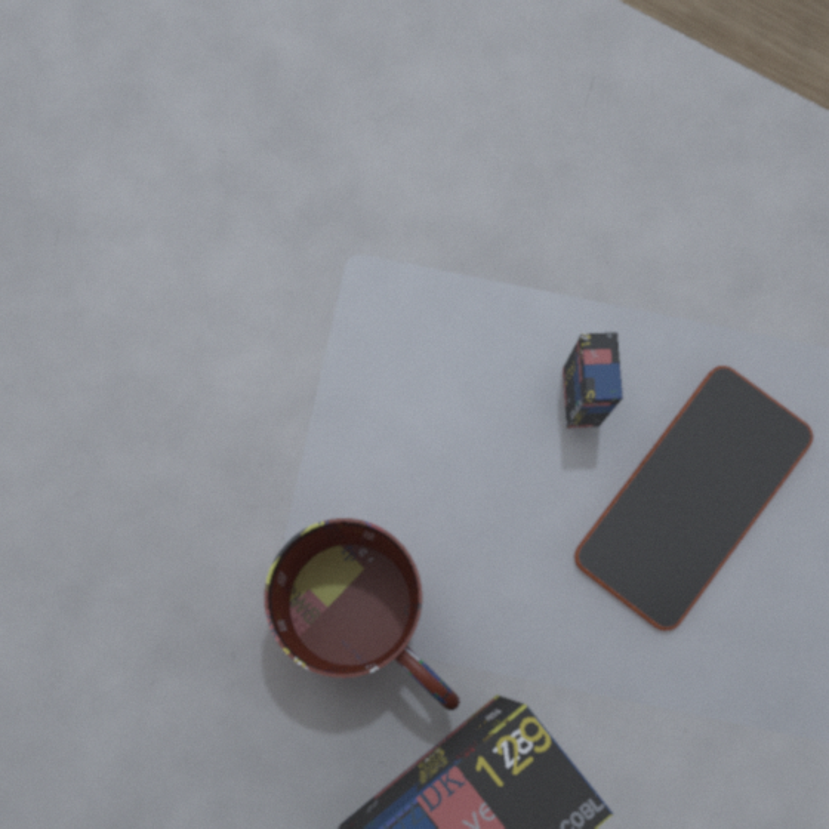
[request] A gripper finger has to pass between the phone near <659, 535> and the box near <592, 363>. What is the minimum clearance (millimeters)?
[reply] about 32 mm
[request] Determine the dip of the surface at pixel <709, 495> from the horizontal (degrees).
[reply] about 0 deg
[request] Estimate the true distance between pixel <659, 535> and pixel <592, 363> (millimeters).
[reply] about 125 mm
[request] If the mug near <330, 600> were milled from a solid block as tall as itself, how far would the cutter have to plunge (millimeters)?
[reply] about 88 mm
